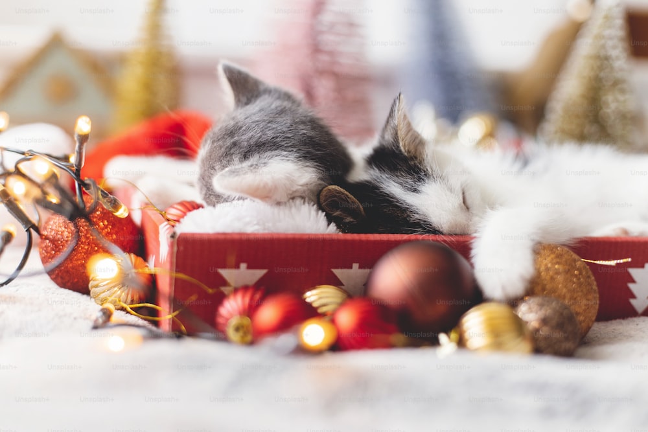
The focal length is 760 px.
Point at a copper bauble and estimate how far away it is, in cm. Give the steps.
Location: (424, 287)
Opposite edges: (372, 271), (477, 303)
Size in pixels = √((477 − 372)² + (303 − 271)²) = 110 px
Physical size ≈ 5.8 cm
Depth = focal length × physical size ÷ size in pixels = 760 × 5.8 ÷ 110 = 40.1 cm
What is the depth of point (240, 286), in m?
0.420
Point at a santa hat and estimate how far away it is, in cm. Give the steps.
Location: (151, 140)
Opposite edges: (85, 161), (211, 121)
Size in pixels = √((211 − 85)² + (161 − 121)²) = 132 px
Physical size ≈ 11.2 cm
Depth = focal length × physical size ÷ size in pixels = 760 × 11.2 ÷ 132 = 64.5 cm
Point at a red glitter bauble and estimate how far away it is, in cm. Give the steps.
Location: (85, 244)
Opposite edges: (43, 263), (131, 219)
Size in pixels = √((131 − 43)² + (263 − 219)²) = 98 px
Physical size ≈ 6.0 cm
Depth = focal length × physical size ÷ size in pixels = 760 × 6.0 ÷ 98 = 46.5 cm
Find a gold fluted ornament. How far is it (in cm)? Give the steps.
Location: (494, 329)
Opposite edges: (459, 322), (531, 337)
Size in pixels = √((531 − 459)² + (337 − 322)²) = 74 px
Physical size ≈ 3.7 cm
Depth = focal length × physical size ÷ size in pixels = 760 × 3.7 ÷ 74 = 38.0 cm
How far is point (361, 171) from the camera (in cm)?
51.8
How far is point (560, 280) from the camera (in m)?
0.419
